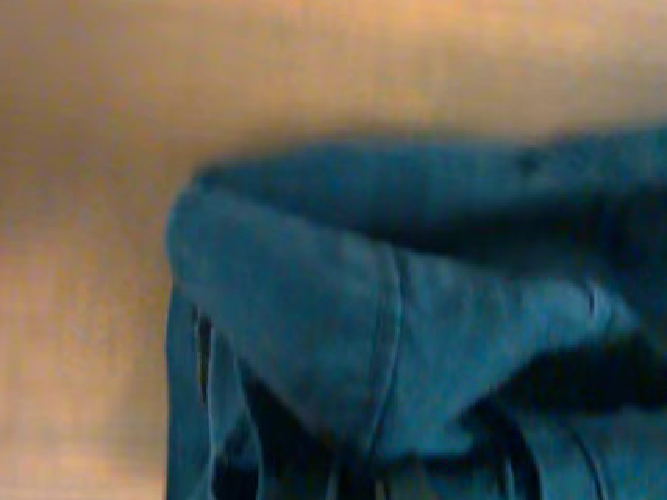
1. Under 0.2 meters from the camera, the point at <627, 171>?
No.
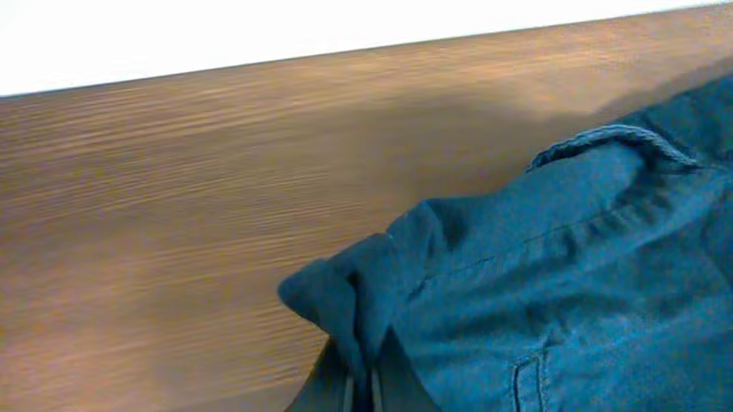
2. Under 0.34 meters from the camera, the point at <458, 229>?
Yes.
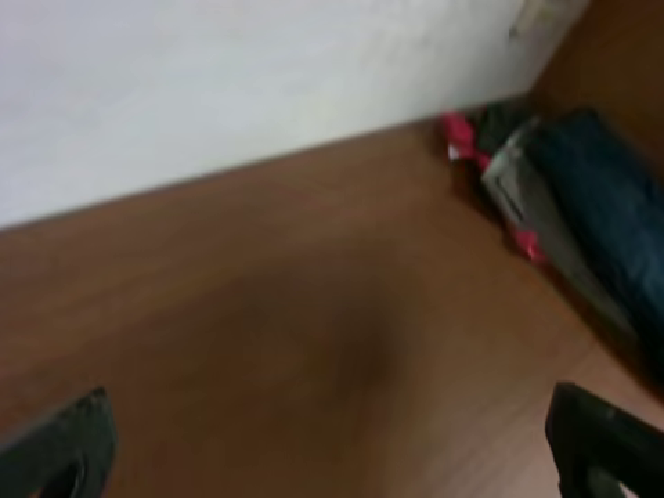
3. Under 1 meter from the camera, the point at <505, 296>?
Yes.
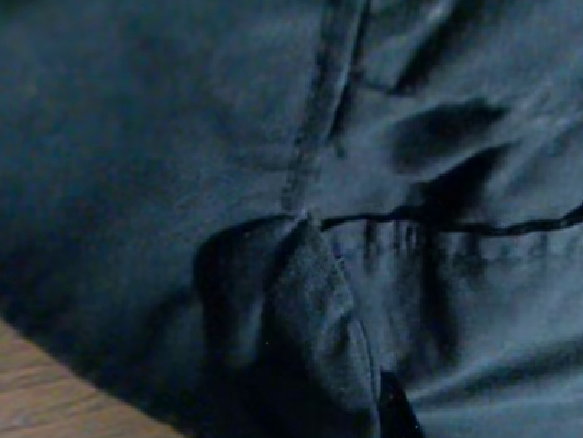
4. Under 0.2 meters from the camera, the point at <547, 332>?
Yes.
